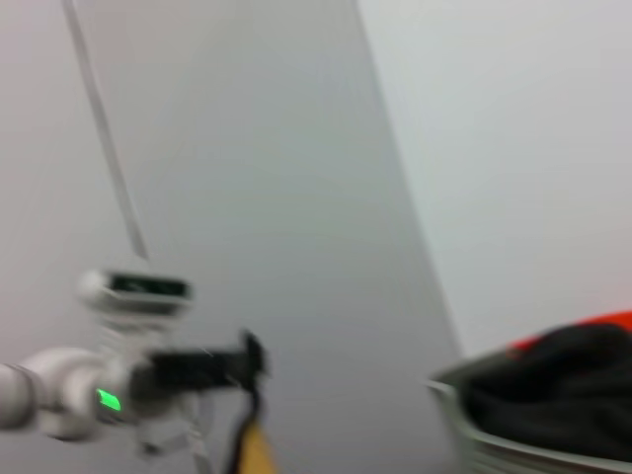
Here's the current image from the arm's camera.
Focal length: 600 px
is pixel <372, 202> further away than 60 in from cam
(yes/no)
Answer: no
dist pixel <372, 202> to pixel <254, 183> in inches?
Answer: 7.0
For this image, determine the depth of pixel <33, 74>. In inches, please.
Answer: 28.3
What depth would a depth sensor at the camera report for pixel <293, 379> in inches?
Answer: 31.1
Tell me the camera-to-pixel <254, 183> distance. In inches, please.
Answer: 31.6
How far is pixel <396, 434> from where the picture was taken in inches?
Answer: 32.6
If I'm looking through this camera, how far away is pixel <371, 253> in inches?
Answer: 33.6
